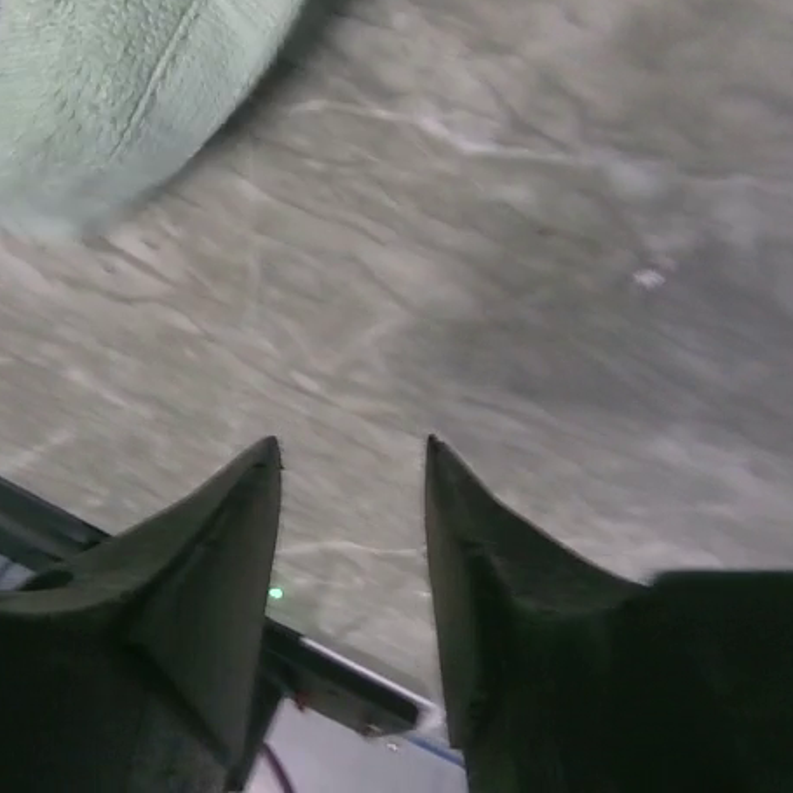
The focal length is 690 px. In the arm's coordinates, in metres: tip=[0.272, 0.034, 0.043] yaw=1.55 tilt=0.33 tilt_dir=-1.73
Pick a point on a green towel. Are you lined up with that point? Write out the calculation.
Green towel: pixel (173, 25)
Going straight down, the gripper lands at: (394, 357)
Offset right in the image ≈ -0.036 m
Offset up in the image ≈ 0.078 m
Image right, in the arm's axes = (cos(yaw), sin(yaw)) = (cos(1.55), sin(1.55)) = (0.021, 1.000)
Image up, in the arm's axes = (-sin(yaw), cos(yaw)) = (-1.000, 0.021)
Move = offset right × image right + offset up × image up = -0.036 × (0.021, 1.000) + 0.078 × (-1.000, 0.021) = (-0.079, -0.034) m
Target = tip + move = (0.272, 0.034) + (-0.079, -0.034) = (0.193, 0.000) m
Length of the move = √((-0.079)² + (-0.034)²) = 0.086 m
Lined up (within 0.02 m)? 0.086 ≥ 0.02, so no
